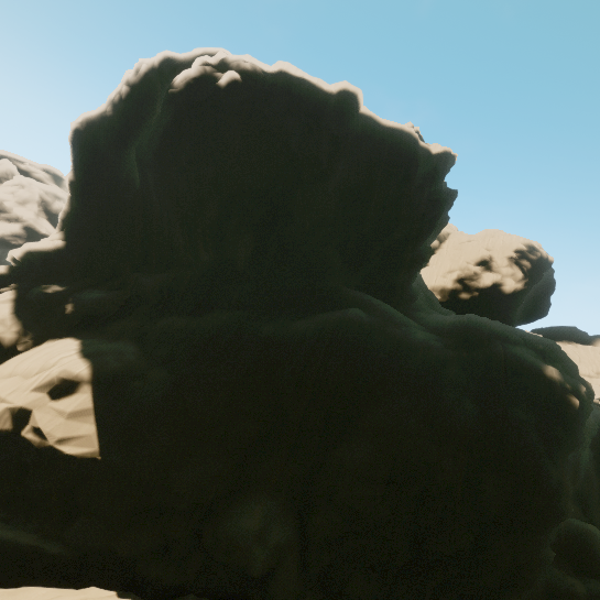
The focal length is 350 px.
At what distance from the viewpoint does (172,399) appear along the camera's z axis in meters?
23.0

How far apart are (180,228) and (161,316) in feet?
25.2

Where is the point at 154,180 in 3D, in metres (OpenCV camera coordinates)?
(-11.45, -9.53, 28.54)

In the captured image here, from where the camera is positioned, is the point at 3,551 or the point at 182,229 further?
the point at 182,229

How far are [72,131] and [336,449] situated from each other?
107 ft

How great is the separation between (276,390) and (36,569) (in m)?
15.9

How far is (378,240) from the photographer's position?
3396 centimetres

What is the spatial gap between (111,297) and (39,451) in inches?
488

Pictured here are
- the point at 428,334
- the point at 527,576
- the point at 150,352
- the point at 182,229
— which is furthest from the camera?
the point at 182,229

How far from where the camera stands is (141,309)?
95.4 feet

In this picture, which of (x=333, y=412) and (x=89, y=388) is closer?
(x=89, y=388)

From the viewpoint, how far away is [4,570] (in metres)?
18.7

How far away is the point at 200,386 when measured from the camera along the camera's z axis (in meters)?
24.1

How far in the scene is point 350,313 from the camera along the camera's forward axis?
2706 centimetres

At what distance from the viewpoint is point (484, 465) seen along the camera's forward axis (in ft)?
63.0

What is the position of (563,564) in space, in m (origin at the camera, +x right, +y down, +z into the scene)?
(18.23, 18.27, 23.49)

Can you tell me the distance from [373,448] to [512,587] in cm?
993

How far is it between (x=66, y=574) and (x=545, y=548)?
85.3 ft

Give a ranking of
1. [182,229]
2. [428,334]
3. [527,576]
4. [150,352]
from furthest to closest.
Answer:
[182,229], [428,334], [150,352], [527,576]

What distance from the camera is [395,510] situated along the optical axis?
1851cm

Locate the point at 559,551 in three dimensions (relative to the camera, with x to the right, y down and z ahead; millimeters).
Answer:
(18600, 17931, 24290)

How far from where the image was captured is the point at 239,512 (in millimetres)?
20088

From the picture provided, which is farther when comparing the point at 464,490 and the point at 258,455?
the point at 258,455
